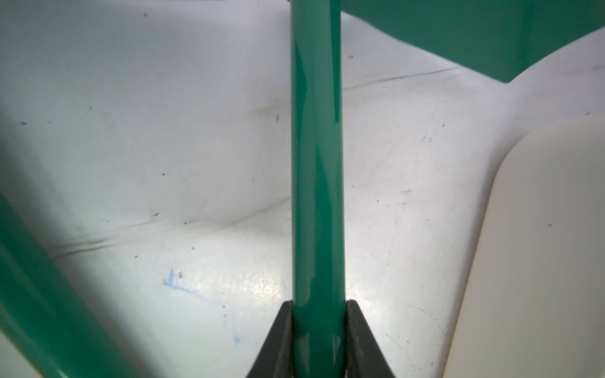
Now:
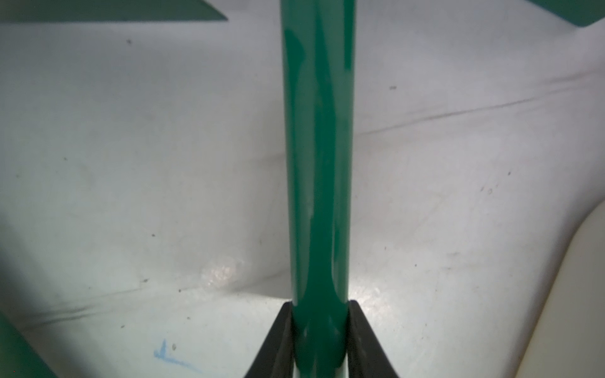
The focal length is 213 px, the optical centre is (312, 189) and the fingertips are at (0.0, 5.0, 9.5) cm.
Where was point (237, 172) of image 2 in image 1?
[233, 121]
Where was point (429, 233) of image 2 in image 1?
[386, 174]
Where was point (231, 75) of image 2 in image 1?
[228, 42]
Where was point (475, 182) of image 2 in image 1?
[418, 132]
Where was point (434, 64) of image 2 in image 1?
[380, 39]
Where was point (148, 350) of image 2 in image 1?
[157, 278]
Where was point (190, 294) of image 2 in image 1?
[194, 226]
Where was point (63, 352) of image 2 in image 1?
[83, 281]
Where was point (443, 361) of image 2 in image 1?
[406, 285]
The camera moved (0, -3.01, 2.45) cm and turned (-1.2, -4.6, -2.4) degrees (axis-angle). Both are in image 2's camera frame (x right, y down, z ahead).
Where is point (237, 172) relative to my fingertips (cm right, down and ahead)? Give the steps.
Same point in image 1: (233, 121)
Lens distortion: small
Without the rotation = (233, 121) rotated by (1.2, 4.6, 2.4) degrees = (254, 115)
Disparity in y = 115 − 172 = -57 px
Pixels from centre = 115 − 189 = -74 px
Depth = (focal length × move down − pixels from centre × move ahead) / disparity = (213 × (-3.01) − (-74) × 2.45) / (-57) = (-641.13 − (-181.3)) / (-57) = -459.83 / (-57) = 8.1 cm
Right of the camera = (x − centre x) × depth / focal length = (237 − 312) × 8.1 / 213 = -2.9 cm
Down from the camera = (y − centre y) × depth / focal length = (172 − 189) × 8.1 / 213 = -0.6 cm
Offset = (right, down, depth) − fingertips = (-2.9, -0.6, 8.1) − (0.0, 5.0, 9.5) = (-2.9, -5.6, -1.4) cm
Would the fingertips close on that exact spot? no
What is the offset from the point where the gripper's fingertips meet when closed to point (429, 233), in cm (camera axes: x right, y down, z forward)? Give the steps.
Same point in image 1: (386, 174)
Lens distortion: small
Without the rotation = (386, 174) rotated by (1.2, 4.6, 2.4) degrees = (407, 173)
Disparity in y = 173 − 233 = -60 px
Pixels from centre = 173 − 189 = -16 px
Depth = (focal length × move down − pixels from centre × move ahead) / disparity = (213 × (-3.01) − (-16) × 2.45) / (-60) = (-641.13 − (-39.2)) / (-60) = -601.93 / (-60) = 10.0 cm
Right of the camera ≈ 5.5 cm
Down from the camera ≈ 1.9 cm
Offset = (right, down, depth) − fingertips = (5.5, 1.9, 10.0) − (0.0, 5.0, 9.5) = (5.5, -3.1, 0.5) cm
Would the fingertips close on that exact spot? no
